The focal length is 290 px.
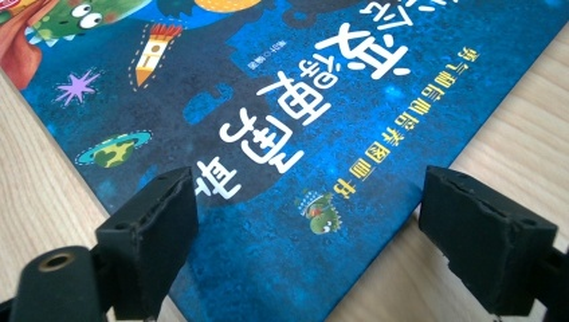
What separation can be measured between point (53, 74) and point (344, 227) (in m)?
0.163

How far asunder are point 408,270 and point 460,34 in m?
0.107

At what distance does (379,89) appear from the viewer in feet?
0.380

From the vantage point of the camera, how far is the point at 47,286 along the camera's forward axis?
4.7 centimetres

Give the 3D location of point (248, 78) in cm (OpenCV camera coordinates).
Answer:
(-1.5, -3.6, 12.8)

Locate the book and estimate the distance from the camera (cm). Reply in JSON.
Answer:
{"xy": [269, 101], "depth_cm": 11.8}

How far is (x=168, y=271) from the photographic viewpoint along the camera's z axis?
7.1 cm

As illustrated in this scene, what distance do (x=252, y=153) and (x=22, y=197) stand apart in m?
0.104

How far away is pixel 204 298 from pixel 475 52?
0.461ft

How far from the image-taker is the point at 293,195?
9.6 cm

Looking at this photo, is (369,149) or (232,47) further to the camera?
(232,47)

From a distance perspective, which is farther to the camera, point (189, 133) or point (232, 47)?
point (232, 47)

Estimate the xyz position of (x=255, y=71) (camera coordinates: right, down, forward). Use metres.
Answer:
(-0.013, -0.040, 0.130)

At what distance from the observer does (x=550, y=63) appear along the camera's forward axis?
129mm

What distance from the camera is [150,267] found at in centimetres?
6.2

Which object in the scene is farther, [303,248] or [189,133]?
[189,133]

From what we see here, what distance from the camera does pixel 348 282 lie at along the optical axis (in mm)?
83

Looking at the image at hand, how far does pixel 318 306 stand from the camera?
0.264 ft
